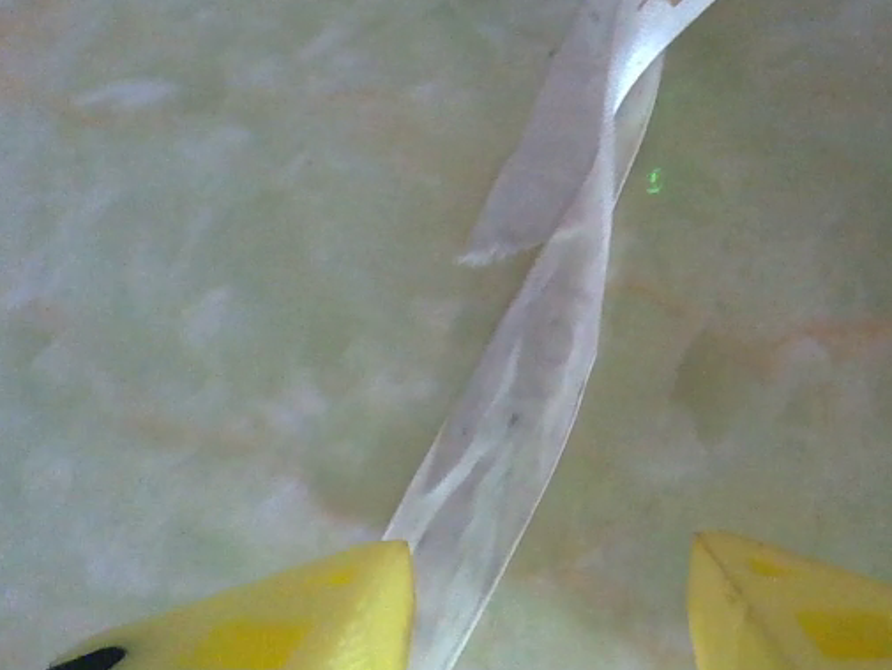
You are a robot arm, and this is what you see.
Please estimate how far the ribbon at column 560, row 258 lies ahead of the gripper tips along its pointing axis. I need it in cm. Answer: 6.1 cm along the approach axis.
